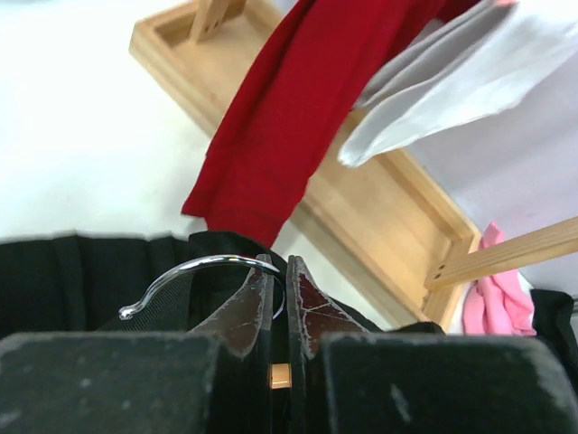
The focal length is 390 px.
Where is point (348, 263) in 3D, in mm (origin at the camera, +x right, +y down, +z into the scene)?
(80, 63, 530)

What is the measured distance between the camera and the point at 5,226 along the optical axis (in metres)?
0.368

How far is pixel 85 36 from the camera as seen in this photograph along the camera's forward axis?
486 millimetres

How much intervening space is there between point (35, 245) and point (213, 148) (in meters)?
0.202

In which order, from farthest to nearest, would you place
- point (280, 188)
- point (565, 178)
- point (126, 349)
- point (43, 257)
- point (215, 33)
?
point (565, 178) > point (215, 33) > point (43, 257) > point (280, 188) > point (126, 349)

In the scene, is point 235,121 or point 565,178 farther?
point 565,178

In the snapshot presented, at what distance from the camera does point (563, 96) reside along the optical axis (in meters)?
0.573

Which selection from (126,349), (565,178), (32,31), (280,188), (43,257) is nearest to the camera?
(126,349)

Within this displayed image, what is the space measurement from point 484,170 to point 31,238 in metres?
0.698

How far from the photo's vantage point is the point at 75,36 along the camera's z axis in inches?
18.82

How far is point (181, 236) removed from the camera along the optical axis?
44.9cm

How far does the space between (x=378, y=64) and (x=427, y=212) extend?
0.470 meters

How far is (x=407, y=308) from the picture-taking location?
20.67 inches

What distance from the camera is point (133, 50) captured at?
0.499m

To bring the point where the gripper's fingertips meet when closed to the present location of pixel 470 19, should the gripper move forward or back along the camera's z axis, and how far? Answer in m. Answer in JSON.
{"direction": "forward", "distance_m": 0.073}

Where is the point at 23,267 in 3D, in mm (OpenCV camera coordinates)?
(-248, 47, 358)

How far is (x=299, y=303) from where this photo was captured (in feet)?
0.311

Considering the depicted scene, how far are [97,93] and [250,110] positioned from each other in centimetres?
26.0

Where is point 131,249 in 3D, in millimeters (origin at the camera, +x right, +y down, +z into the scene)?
(-167, 34, 411)

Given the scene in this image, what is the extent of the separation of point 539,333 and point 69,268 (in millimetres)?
785

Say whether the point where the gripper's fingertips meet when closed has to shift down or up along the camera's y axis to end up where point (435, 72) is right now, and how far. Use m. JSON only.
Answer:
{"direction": "up", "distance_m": 0.114}

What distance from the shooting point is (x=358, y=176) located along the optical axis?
0.633 meters

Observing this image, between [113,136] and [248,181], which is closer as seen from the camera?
[248,181]

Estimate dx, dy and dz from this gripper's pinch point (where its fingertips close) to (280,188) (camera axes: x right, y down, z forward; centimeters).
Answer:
(-0.4, -4.0, 16.6)

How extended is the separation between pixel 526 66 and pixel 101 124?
46.8cm

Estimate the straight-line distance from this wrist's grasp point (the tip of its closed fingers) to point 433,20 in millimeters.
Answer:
220

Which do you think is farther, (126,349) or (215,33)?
(215,33)
